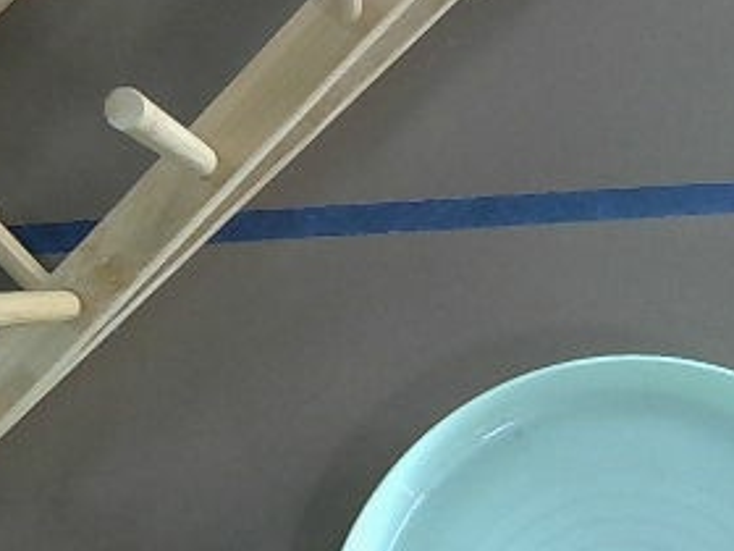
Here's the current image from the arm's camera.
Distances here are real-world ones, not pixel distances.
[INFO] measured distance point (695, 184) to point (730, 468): 8.7 centimetres
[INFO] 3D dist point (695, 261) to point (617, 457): 6.6 centimetres
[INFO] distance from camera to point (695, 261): 38.0 centimetres
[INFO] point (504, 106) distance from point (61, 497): 18.4 centimetres
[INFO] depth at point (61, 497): 37.6 centimetres
